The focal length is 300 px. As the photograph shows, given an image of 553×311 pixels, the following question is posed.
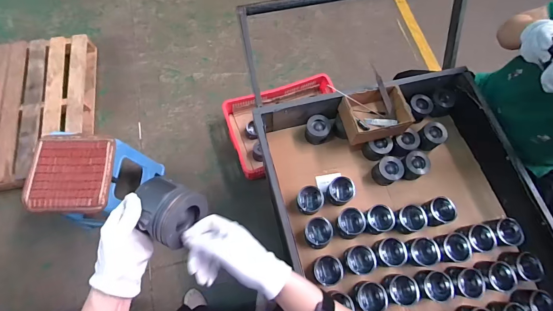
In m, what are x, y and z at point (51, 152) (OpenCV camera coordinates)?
(-0.837, -0.013, 1.104)

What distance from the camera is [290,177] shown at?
42.13 inches

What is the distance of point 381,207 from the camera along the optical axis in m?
0.942

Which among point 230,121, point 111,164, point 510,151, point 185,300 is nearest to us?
point 510,151

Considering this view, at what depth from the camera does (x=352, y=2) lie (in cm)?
186.4

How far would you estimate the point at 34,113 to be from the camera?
4.987 feet

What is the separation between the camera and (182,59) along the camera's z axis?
181.5 centimetres

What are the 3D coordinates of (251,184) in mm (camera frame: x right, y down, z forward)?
(-126, 149, 1513)

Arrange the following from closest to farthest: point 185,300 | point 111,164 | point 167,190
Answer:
point 167,190
point 111,164
point 185,300

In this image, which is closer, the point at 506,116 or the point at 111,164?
the point at 506,116

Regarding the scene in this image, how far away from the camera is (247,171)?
1480 millimetres

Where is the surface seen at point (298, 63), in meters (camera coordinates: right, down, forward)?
(0.138, -0.567, 1.829)

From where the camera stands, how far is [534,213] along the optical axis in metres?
0.855

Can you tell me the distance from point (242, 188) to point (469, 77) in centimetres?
108.2

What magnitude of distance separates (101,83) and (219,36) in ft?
2.458

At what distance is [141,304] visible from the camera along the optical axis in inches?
51.38

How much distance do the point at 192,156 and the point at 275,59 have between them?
762 millimetres

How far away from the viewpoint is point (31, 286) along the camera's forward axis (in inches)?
53.21

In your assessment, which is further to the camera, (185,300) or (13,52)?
(13,52)

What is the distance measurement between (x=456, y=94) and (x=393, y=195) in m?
0.428

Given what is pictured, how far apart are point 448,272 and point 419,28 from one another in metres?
1.586

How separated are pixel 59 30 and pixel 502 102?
91.82 inches

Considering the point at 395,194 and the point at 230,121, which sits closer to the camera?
the point at 395,194
